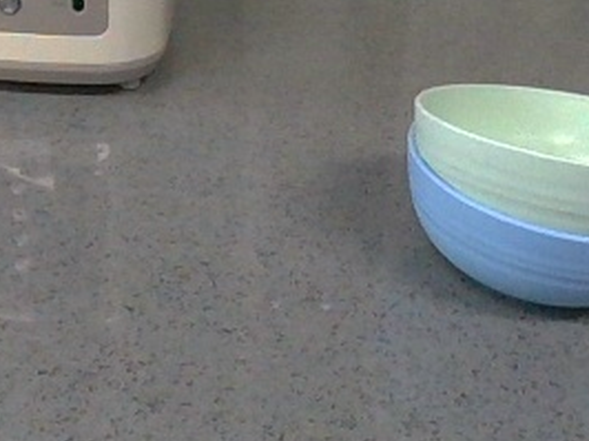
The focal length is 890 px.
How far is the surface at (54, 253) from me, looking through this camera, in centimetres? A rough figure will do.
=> 40 cm
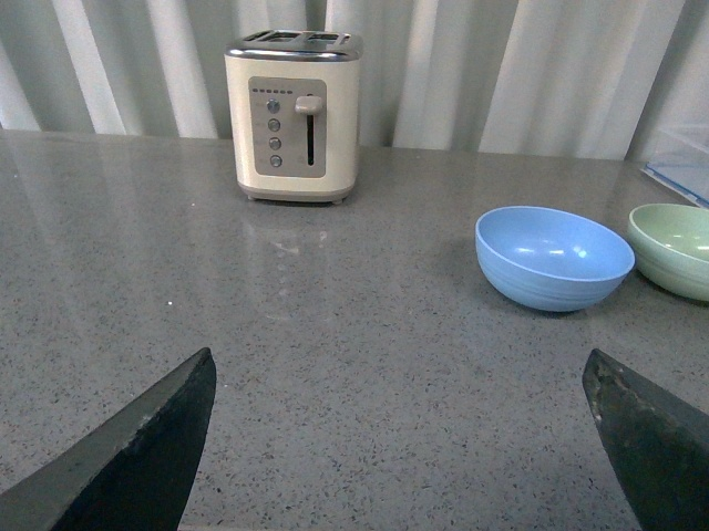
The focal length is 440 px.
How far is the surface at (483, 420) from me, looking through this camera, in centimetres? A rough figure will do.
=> 29 cm
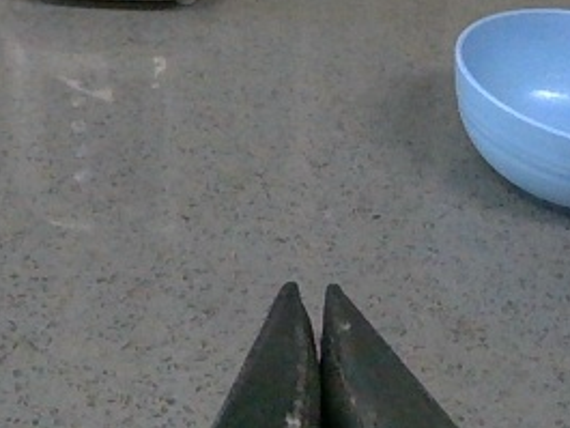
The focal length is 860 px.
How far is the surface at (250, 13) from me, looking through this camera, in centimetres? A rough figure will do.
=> 55 cm
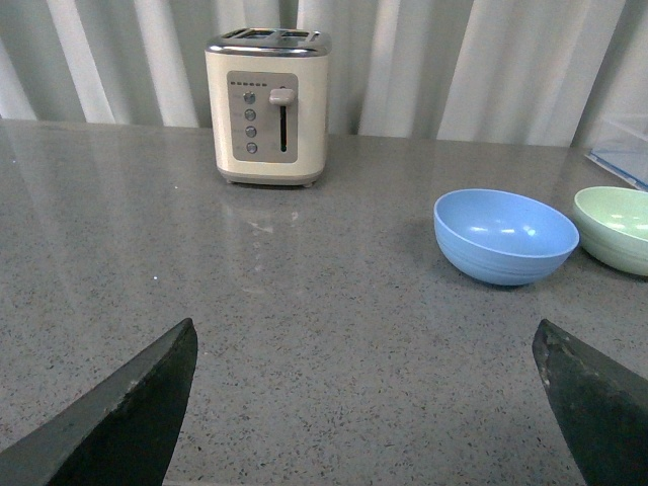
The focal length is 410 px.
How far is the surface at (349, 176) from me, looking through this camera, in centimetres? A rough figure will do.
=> 61 cm
